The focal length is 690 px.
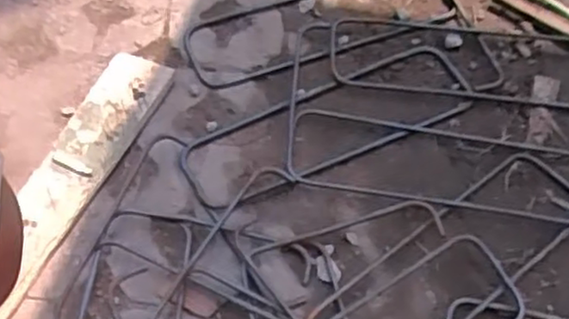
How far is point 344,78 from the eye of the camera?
807 millimetres

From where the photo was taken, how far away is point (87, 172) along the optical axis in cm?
71.2

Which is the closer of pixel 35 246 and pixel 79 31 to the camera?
pixel 35 246

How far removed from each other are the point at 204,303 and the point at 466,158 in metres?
0.330

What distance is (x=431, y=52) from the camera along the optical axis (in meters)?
0.836

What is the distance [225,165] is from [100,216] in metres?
0.143

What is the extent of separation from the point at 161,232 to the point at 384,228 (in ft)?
0.748

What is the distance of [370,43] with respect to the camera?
838 mm

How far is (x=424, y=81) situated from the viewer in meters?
0.814

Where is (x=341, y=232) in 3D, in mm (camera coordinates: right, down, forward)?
(58, 74, 696)

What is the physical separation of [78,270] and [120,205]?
0.077 m

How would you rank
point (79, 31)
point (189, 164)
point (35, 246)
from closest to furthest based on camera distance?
point (35, 246), point (189, 164), point (79, 31)

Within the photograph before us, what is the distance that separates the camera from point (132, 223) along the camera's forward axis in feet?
2.254

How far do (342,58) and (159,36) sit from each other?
224 millimetres

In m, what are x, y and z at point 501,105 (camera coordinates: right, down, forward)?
(0.250, -0.062, 0.798)

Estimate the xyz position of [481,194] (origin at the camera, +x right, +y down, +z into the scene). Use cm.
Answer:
(21.3, 3.8, 74.5)

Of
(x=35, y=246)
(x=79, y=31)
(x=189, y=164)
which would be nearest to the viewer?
(x=35, y=246)

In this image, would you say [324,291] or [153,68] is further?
[153,68]

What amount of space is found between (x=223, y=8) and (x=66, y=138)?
25.9 cm

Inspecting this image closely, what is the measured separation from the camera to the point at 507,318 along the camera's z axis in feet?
2.168

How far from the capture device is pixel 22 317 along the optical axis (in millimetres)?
650

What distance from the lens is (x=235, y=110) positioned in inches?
30.85
